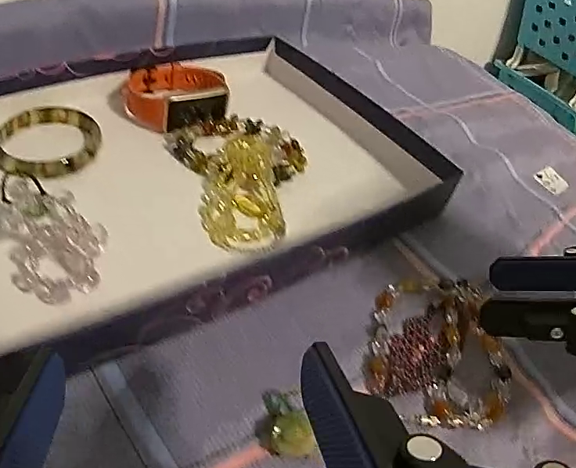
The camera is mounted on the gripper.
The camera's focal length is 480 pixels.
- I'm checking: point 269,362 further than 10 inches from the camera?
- no
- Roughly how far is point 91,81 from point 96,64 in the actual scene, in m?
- 0.012 metres
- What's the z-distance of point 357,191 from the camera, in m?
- 0.285 metres
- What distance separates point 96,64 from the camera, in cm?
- 27.5 centimetres
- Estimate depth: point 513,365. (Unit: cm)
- 21.8 centimetres
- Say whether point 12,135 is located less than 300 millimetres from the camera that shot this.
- yes
